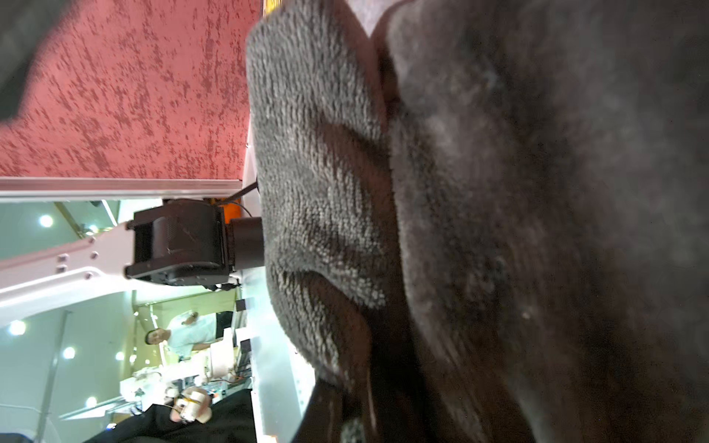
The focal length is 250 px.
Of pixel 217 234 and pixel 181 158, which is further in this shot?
pixel 181 158

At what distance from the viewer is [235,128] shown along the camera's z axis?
1.784ft

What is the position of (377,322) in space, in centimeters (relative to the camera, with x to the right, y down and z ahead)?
(0.9, 3.2, 8.2)

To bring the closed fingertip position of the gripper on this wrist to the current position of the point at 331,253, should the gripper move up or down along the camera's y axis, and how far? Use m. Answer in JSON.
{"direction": "up", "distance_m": 0.040}

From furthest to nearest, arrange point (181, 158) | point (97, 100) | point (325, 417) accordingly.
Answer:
point (181, 158), point (97, 100), point (325, 417)

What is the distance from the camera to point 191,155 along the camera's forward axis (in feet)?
1.85

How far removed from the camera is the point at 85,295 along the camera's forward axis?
9.61 inches

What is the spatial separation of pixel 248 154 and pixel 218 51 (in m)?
0.20

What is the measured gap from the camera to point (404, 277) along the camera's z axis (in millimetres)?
81

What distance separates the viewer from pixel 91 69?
0.39 meters

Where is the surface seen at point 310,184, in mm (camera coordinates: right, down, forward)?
(-13, -11, 82)

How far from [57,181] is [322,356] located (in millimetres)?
717

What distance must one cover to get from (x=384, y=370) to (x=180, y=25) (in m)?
0.52

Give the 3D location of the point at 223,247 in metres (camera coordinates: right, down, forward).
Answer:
(-0.144, 0.031, 0.281)

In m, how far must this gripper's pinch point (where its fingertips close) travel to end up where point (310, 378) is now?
0.23

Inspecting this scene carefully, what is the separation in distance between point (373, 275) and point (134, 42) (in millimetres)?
528

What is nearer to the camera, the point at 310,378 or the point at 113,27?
the point at 310,378

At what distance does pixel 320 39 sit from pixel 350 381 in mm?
92

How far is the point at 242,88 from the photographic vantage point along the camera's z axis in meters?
0.48

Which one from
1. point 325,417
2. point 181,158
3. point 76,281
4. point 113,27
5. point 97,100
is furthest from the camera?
point 181,158

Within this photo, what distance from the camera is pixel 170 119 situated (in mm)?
487

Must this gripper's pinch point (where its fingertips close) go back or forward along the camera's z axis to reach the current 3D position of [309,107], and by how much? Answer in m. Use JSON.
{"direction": "back", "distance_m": 0.019}

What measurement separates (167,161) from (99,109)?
140 mm

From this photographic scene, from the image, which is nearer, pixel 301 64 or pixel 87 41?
pixel 301 64

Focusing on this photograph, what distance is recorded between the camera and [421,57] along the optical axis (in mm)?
66

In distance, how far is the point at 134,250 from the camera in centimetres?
24.6

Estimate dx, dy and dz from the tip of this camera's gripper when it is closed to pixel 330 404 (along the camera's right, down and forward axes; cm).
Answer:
(-0.6, -0.4, -2.9)
